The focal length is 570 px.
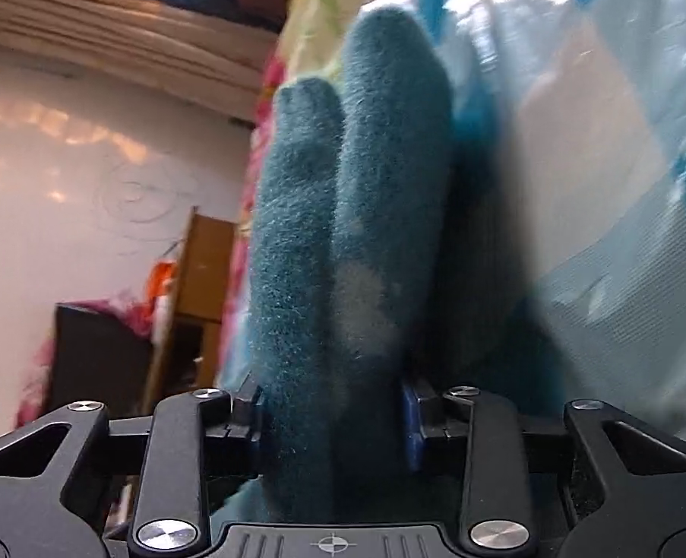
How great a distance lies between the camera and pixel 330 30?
0.578 m

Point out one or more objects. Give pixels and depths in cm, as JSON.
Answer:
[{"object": "wooden cabinet", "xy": [196, 271], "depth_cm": 164.9}, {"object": "teal sweater", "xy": [349, 194], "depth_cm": 12.3}]

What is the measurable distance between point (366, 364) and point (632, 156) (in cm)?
7.4

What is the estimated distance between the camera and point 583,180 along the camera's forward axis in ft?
0.424

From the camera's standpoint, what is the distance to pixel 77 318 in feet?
5.936

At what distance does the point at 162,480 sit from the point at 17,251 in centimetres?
224.2

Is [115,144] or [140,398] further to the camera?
[115,144]

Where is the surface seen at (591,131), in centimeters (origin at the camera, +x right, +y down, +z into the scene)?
(6.2, -3.6, 12.8)

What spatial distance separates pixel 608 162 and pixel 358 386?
0.077 m

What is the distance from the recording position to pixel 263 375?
11.5cm

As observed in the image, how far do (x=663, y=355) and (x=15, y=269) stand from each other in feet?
7.321

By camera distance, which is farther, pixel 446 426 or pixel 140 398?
pixel 140 398

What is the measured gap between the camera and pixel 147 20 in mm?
2087

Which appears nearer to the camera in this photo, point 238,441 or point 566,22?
point 238,441

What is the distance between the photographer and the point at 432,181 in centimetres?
12.7

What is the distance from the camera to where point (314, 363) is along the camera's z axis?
4.48 inches

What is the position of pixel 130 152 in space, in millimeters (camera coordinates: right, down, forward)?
(-926, -540, 2299)

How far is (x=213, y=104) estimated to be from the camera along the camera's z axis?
92.93 inches
